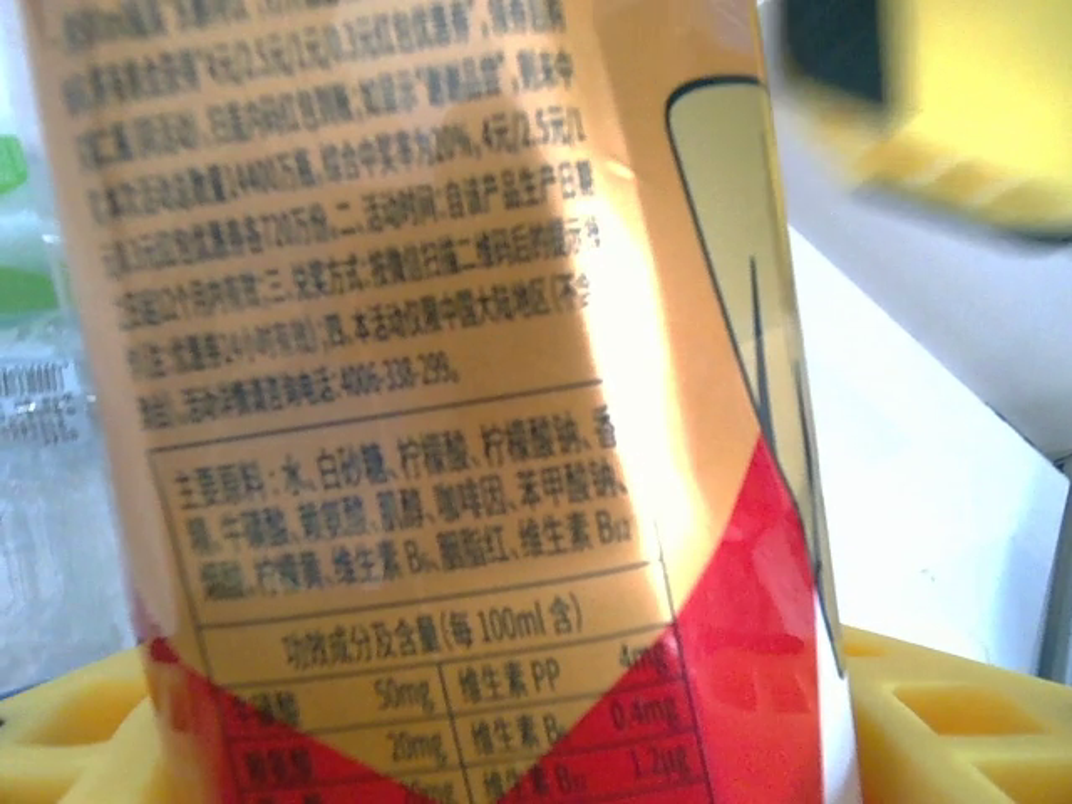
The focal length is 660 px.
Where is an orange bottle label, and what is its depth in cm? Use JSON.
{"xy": [419, 419], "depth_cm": 4.8}
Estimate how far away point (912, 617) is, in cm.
35.5
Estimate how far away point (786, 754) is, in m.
0.055
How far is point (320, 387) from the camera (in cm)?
4.8
